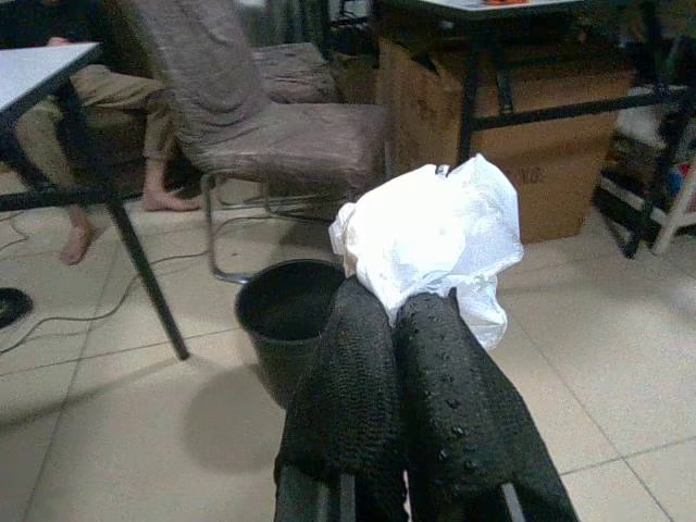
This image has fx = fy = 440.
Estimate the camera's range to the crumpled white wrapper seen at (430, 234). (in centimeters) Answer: Depth: 9.4 cm.
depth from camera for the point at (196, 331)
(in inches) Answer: 43.4 in, roughly.
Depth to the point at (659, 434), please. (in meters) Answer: Looks like 0.844 m.
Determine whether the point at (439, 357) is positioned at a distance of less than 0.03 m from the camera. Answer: no
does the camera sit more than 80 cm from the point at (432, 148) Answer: yes
